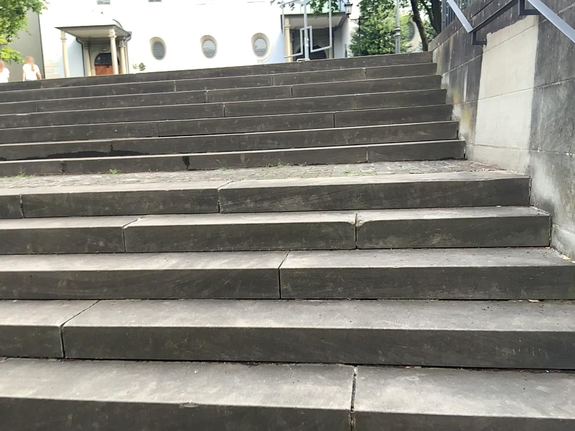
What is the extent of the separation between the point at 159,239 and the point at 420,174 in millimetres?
1465

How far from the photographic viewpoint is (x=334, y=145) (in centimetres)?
449

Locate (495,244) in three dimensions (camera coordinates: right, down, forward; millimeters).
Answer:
(964, 135, 2588)

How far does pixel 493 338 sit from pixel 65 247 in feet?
7.15

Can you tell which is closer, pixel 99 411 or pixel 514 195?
pixel 99 411

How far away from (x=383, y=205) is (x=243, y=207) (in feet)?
2.56

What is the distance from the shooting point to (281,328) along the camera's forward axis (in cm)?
211

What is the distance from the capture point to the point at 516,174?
2890 millimetres

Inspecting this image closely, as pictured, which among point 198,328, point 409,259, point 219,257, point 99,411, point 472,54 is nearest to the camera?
point 99,411

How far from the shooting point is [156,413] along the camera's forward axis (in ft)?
6.16

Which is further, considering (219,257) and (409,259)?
(219,257)

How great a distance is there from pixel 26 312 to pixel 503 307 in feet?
6.56

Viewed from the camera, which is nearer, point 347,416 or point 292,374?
point 347,416

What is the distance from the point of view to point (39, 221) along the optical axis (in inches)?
127

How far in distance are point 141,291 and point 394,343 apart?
1161mm

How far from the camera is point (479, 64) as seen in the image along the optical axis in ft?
12.6

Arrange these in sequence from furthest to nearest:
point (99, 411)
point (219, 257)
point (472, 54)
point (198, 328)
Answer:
point (472, 54)
point (219, 257)
point (198, 328)
point (99, 411)

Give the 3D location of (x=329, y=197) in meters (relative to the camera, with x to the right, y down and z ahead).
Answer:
(0.23, -0.10, 3.03)

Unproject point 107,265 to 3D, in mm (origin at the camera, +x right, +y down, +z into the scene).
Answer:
(-896, 248, 2752)

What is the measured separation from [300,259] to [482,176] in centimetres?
106

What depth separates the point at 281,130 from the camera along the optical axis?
4.85m

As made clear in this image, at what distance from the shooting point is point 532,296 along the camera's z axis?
7.36 feet

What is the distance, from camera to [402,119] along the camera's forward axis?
15.6 ft
